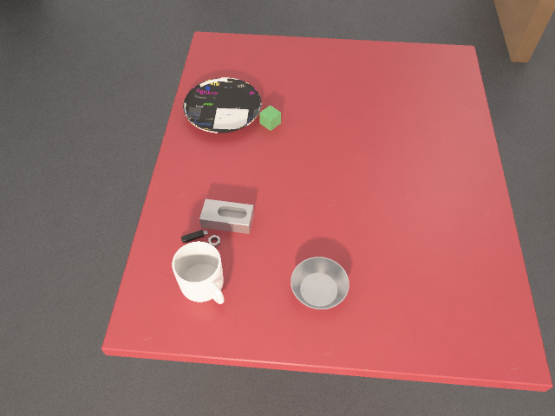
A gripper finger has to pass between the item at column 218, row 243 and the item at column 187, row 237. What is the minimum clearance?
1.2 cm
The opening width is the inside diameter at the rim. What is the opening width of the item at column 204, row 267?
6.9 cm
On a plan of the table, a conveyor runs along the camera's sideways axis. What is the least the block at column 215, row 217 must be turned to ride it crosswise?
81°
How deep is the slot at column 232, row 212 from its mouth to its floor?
1.4 cm
